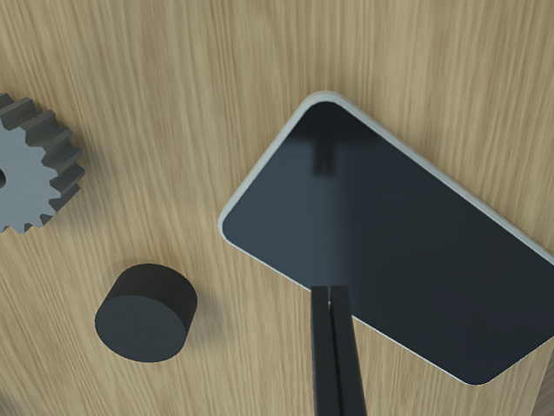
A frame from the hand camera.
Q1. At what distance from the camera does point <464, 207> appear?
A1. 6.8 inches

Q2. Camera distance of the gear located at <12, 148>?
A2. 6.4 inches

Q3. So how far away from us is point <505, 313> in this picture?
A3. 7.7 inches

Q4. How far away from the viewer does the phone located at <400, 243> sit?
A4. 7.2 inches

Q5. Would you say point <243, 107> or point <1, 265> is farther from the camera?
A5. point <1, 265>

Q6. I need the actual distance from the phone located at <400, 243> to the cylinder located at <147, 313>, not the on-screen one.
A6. 4.3 inches

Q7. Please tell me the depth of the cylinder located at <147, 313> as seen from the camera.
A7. 7.6 inches

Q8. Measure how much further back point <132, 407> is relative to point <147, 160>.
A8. 3.0 inches

